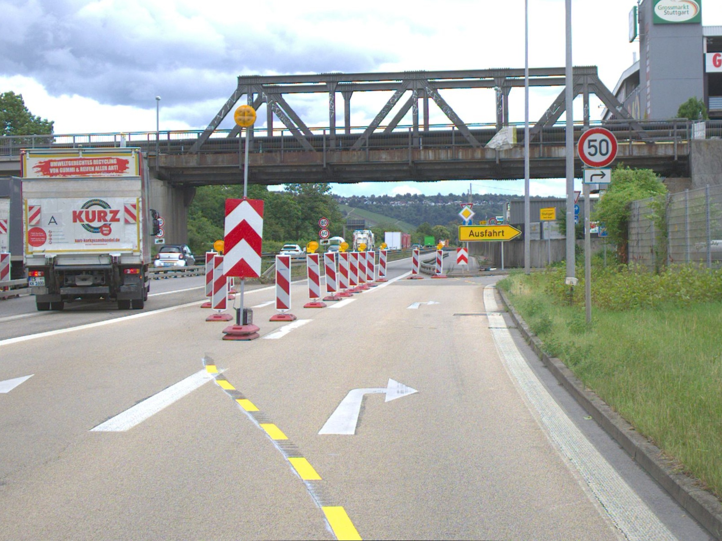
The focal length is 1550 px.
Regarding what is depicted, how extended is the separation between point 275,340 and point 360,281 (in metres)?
20.3

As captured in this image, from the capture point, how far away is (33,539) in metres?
7.95

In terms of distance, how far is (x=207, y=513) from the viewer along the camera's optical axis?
28.7 ft

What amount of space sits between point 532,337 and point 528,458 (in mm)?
14037

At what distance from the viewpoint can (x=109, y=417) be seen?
1334 centimetres

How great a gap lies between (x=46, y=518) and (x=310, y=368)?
33.7 ft

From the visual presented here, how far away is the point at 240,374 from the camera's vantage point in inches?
698

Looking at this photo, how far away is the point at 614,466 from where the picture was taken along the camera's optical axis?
34.9ft

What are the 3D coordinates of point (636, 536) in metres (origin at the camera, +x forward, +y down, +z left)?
(8.18, 1.40, -1.46)

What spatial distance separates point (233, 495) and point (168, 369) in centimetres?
906

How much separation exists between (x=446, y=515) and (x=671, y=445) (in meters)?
2.46

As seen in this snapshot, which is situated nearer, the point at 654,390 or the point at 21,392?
the point at 654,390

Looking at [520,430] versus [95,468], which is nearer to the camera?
[95,468]

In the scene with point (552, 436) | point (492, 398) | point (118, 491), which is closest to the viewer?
point (118, 491)

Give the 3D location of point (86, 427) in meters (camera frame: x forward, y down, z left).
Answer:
(12.67, 1.28, 2.25)

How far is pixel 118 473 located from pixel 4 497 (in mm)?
1148

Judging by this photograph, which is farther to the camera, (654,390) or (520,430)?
(654,390)

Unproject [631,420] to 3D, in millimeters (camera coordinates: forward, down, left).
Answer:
(12190, 1178, -2132)

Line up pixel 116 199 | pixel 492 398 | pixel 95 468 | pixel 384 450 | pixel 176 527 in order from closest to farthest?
pixel 176 527, pixel 95 468, pixel 384 450, pixel 492 398, pixel 116 199

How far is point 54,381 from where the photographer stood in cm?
1674

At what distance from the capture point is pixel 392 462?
1085cm

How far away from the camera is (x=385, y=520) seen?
8583 millimetres

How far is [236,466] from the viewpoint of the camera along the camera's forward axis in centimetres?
1054
